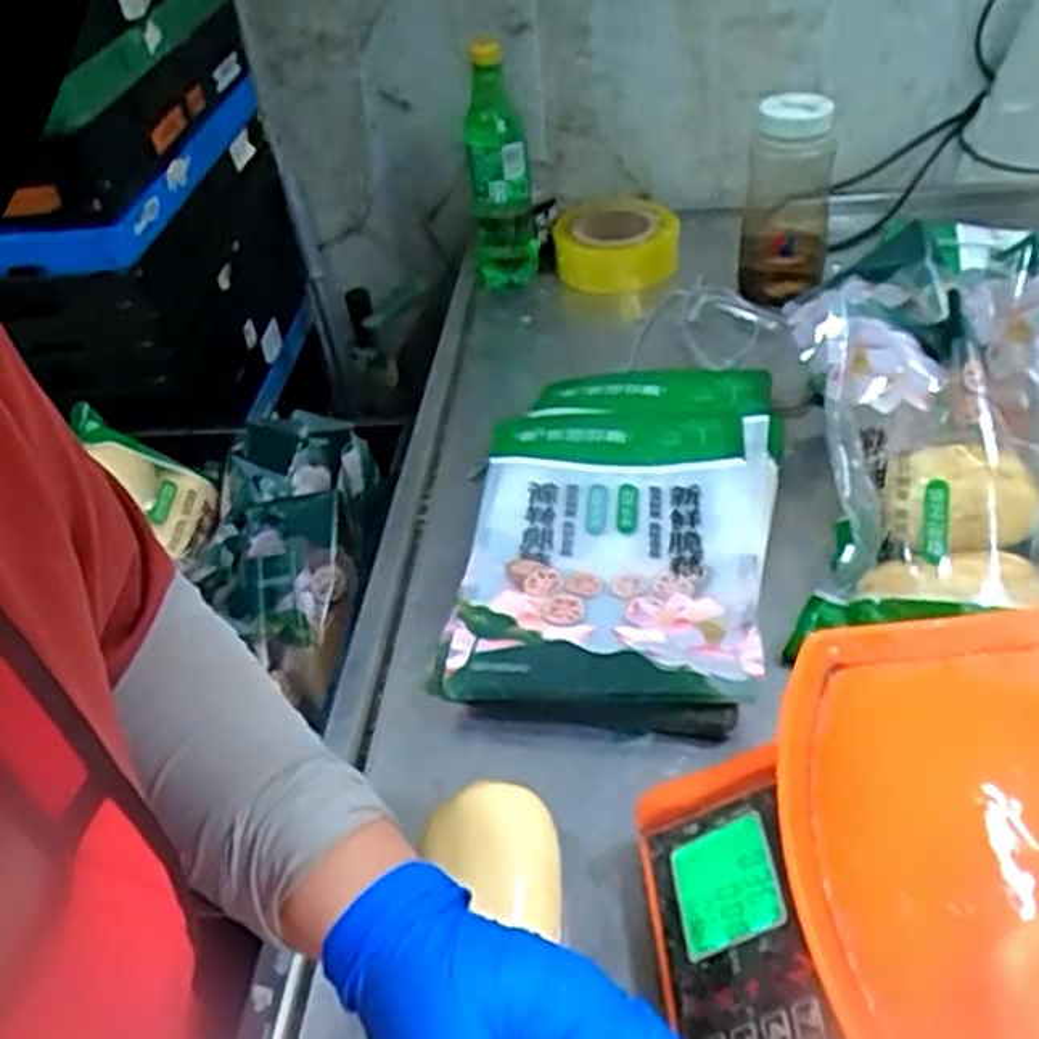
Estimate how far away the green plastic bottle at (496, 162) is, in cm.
100.3
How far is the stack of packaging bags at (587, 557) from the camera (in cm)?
75.8
